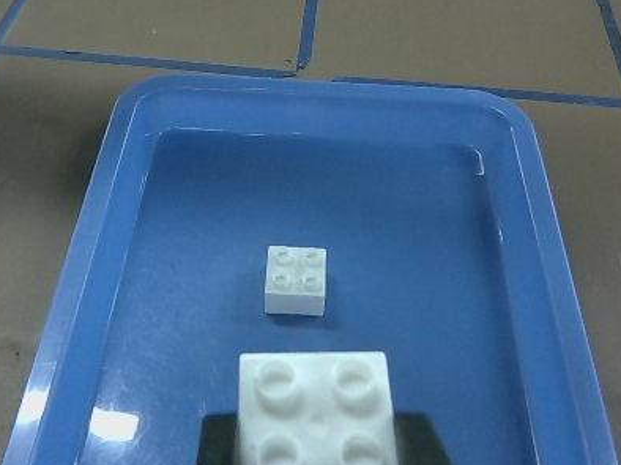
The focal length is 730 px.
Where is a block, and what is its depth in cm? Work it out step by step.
Location: (316, 432)
Endpoints: (238, 442), (394, 440)
Size in pixels = sqrt((394 - 238)^2 + (442 - 440)^2) = 156 px
Physical size: about 3.1 cm
Depth = focal length * physical size / size in pixels = 730 * 3.1 / 156 = 14.5 cm
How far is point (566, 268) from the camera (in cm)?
37.7
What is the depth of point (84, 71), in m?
0.543
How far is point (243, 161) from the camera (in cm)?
47.8
